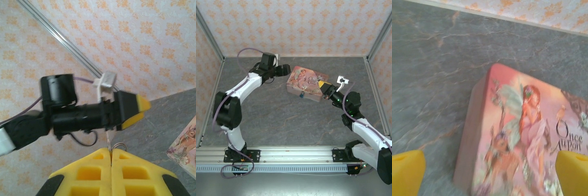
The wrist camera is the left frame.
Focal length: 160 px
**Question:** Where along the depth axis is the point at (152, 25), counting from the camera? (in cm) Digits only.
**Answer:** 53.2

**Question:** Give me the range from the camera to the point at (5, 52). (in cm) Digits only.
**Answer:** 78.5

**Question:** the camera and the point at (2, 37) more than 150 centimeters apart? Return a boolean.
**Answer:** false

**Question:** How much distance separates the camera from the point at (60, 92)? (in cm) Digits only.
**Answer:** 32.7

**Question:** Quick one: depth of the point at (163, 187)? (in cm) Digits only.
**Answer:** 5.5

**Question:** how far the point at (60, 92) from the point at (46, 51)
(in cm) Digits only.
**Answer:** 61.7

